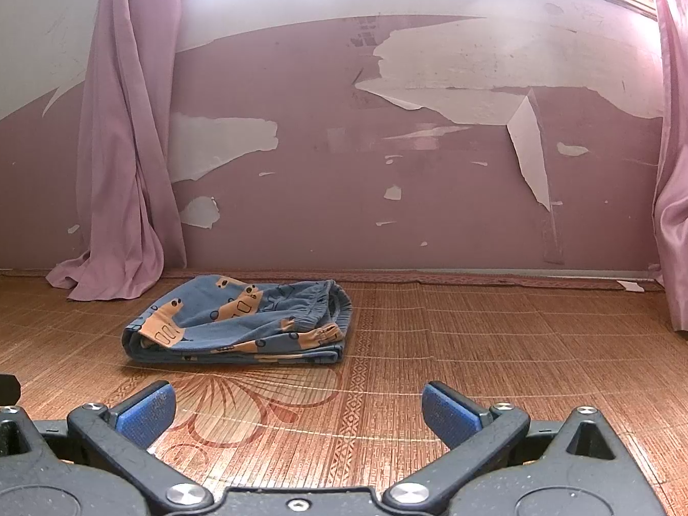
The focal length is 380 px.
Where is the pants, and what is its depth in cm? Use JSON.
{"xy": [244, 329], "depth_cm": 37.9}
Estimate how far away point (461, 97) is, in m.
0.529
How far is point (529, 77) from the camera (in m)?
0.484
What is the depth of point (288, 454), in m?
0.234
